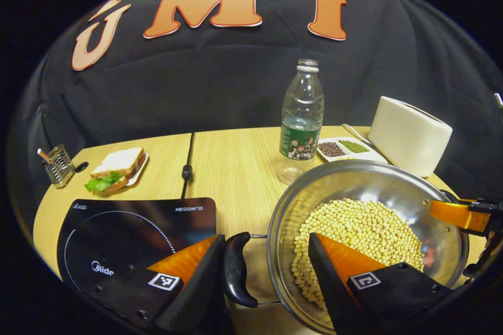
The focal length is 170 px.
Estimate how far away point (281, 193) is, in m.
0.266
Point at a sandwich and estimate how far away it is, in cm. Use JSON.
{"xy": [115, 168], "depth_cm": 23.7}
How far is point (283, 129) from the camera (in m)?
0.236
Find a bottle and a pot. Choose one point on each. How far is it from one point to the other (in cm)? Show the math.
Bottle: pixel (301, 122), depth ≈ 21.5 cm
Pot: pixel (361, 173), depth ≈ 21.4 cm
Difference across the image ≈ 11.6 cm
Depth difference = 21.5 - 21.4 = 0.1 cm
Straight-line distance = √(difference across the image² + depth difference²) = √(11.6² + 0.1²) = 11.6 cm
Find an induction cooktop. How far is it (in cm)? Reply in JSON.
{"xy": [135, 230], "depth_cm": 13.4}
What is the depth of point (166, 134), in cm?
50.8
